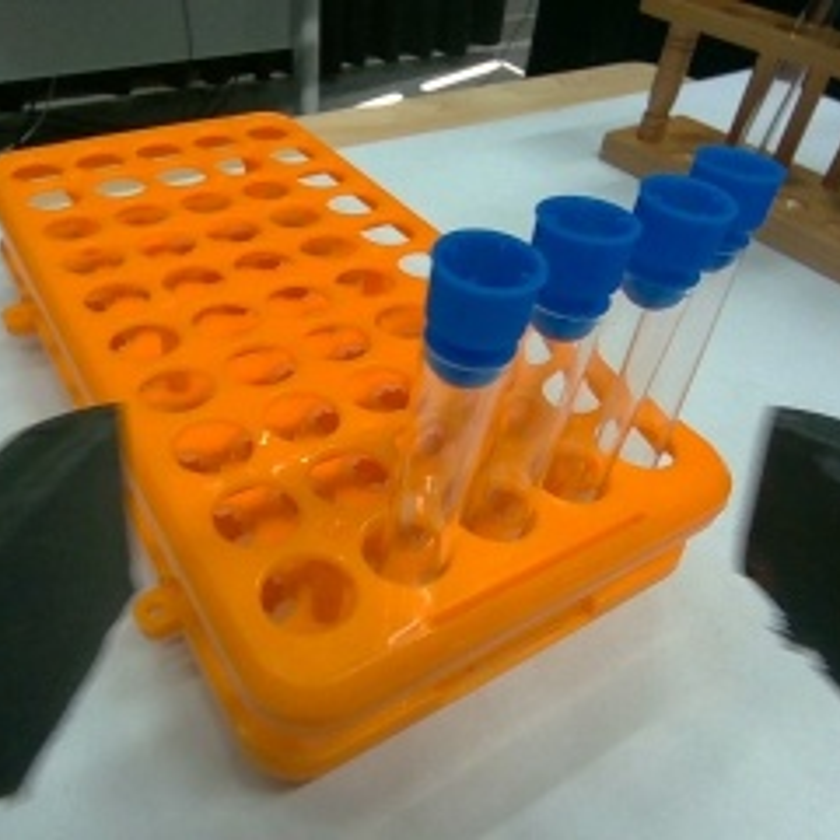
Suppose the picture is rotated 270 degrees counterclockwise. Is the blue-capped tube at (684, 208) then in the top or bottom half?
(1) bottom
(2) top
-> (1)
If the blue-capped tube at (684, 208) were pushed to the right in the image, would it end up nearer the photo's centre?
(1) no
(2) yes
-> (1)
